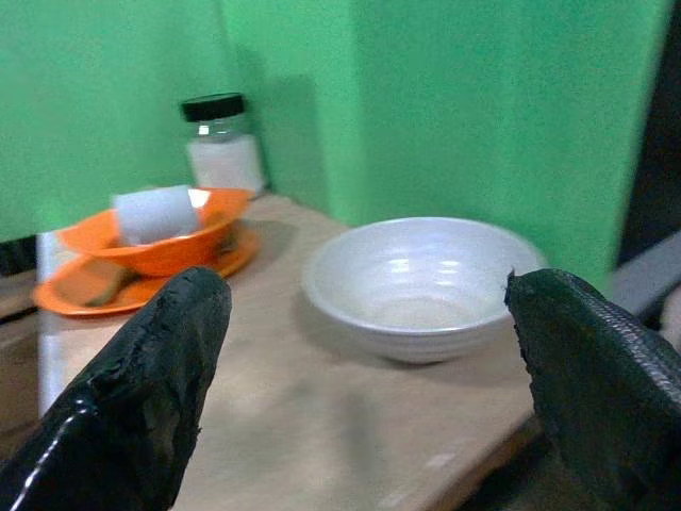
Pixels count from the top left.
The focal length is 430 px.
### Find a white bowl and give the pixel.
(421, 273)

